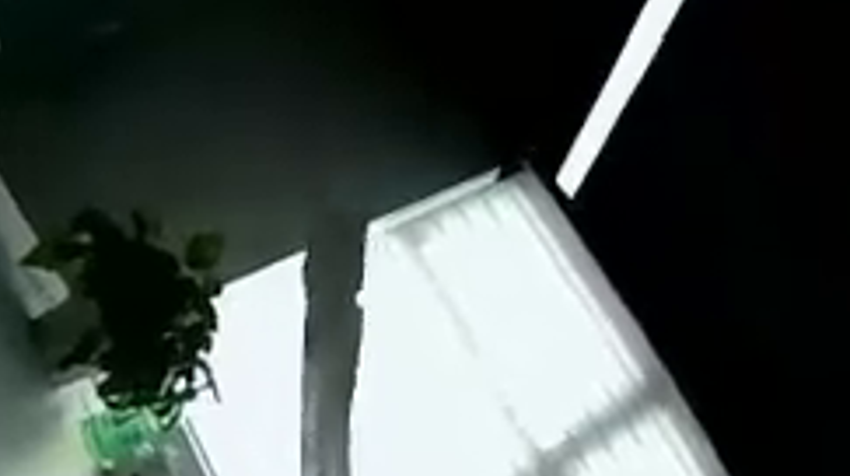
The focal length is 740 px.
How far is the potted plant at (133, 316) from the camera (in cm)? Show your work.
Real span ≈ 27.3 cm
Opposite edges: (56, 310), (213, 324)
Span in pixels = sqrt((213 - 56)^2 + (324 - 310)^2) = 158 px
Depth = focal length * real span / span in pixels = 740 * 27.3 / 158 = 127.9 cm
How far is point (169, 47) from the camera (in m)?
3.146
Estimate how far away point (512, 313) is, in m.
2.981
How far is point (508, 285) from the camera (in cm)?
303.0
